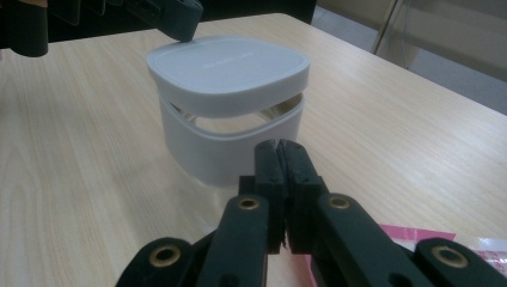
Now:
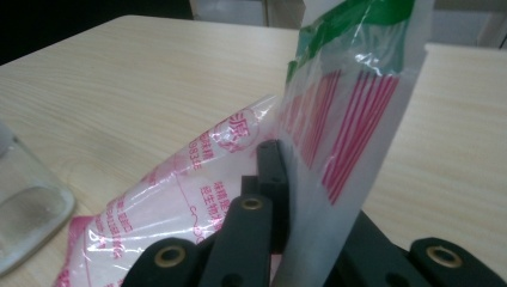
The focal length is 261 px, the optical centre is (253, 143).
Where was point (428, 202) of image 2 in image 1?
out of view
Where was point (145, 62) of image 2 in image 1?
[310, 73]
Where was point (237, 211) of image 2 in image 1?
on the gripper
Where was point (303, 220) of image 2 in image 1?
out of view
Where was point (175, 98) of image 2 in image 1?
[348, 125]
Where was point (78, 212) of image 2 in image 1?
hidden
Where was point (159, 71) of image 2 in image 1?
[326, 88]
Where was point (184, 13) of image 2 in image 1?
[304, 19]
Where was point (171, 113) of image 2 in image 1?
[347, 139]
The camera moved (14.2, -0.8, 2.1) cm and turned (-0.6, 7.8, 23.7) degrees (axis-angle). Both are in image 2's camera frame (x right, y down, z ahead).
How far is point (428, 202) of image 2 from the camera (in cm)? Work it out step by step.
Match in image 1: out of view, so can't triangulate
Estimated depth ≈ 16.7 cm
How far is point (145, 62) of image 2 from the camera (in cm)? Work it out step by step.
Match in image 1: (310, 73)
Lens distortion: small
Corrected for the turn = (310, 73) rotated by (0.6, -7.8, -23.7) degrees = (242, 61)
Shift in x = 242 - 145 = 97 px
Pixels from centre = 242 - 253 = -11 px
Depth = (focal length * move right - pixels from centre * move ahead) / shift = (261 * 14.2 - (-11) * 2.1) / 97 = (3706.2 - (-23.1)) / 97 = 3729.3 / 97 = 38.4 cm
